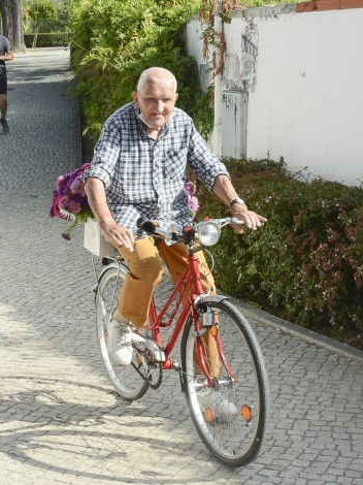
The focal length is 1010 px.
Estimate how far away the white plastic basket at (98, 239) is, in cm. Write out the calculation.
Endpoints: (88, 219), (114, 257)
Physical size ≈ 24.8 cm
Size in pixels = √((114 − 88)² + (257 − 219)²) = 46 px
Depth = focal length × physical size ÷ size in pixels = 1010 × 24.8 ÷ 46 = 544.5 cm
